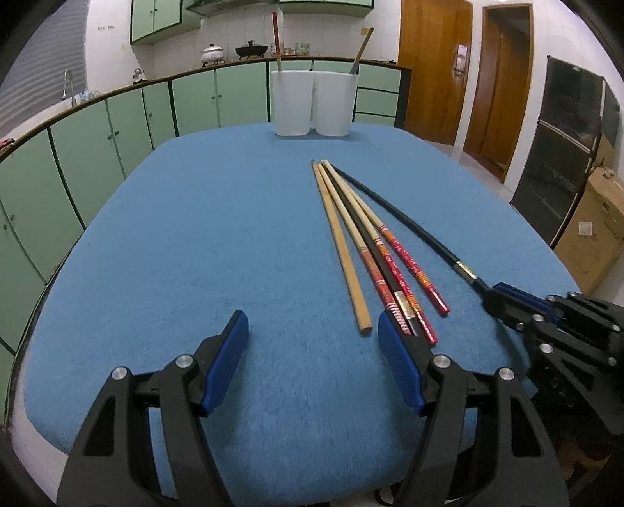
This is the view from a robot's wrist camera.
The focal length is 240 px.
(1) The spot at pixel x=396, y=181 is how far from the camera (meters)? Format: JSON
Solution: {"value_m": 0.270}
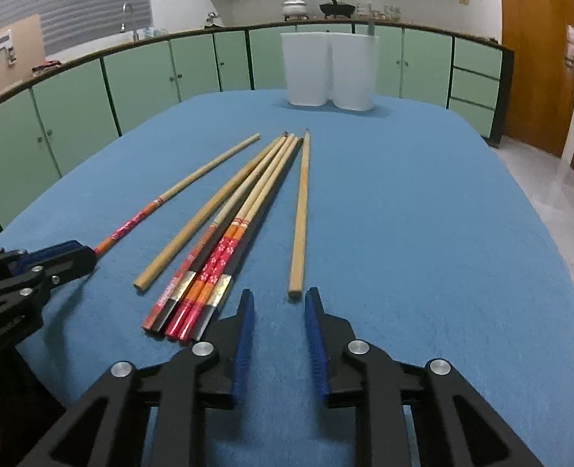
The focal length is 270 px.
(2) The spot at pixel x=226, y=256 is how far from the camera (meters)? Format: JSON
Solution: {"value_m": 0.153}
